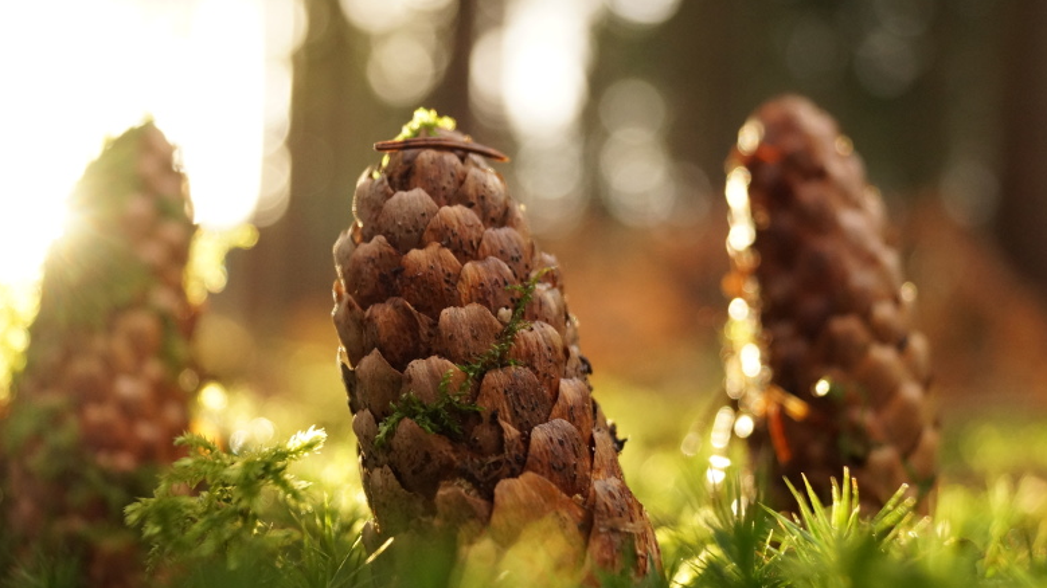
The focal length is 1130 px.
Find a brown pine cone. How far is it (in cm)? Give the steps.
Pixel: (106, 345)
Edge pixels: (65, 530), (155, 126)
Apparent span = √((155 − 65)² + (530 − 126)²) = 414 px
True span ≈ 9.5 cm
Distance from the camera = focal length × true span ÷ apparent span = 1130 × 9.5 ÷ 414 = 25.9 cm
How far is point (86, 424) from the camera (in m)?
0.251
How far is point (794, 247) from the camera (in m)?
0.274
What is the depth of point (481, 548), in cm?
18.2
